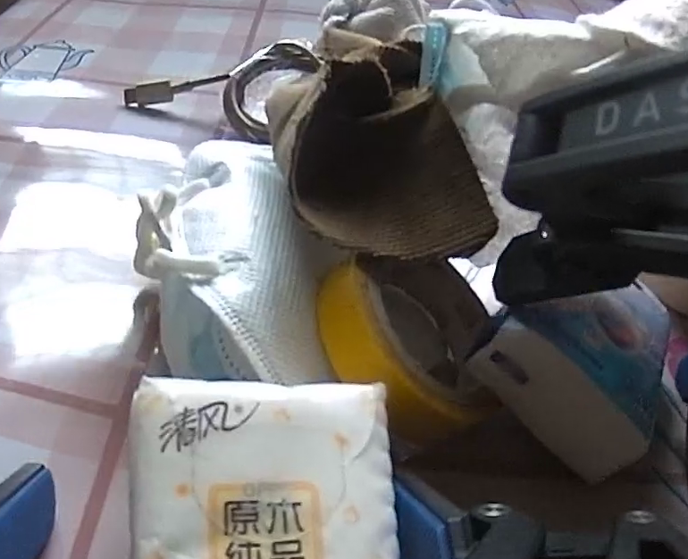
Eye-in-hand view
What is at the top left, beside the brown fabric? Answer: A coiled cable with a plug
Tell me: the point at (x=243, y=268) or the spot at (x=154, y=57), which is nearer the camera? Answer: the point at (x=243, y=268)
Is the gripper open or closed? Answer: The gripper is open, with its blue fingers apart.
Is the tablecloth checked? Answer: Yes, the tablecloth has a checked pattern.
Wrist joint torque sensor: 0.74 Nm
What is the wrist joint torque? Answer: 0.74 Nm
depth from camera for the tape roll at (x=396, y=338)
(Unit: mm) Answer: about 164 mm
